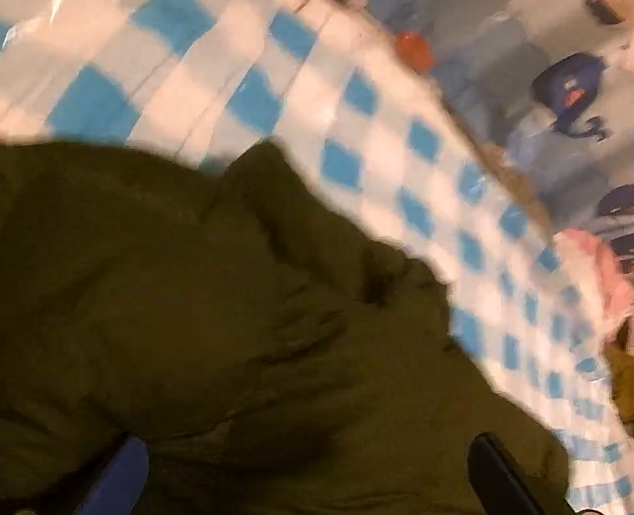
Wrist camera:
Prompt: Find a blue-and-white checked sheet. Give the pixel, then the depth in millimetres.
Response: (x=60, y=42), 163mm

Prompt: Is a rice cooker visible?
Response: No.

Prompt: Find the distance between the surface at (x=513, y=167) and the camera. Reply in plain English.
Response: Looks like 734mm.

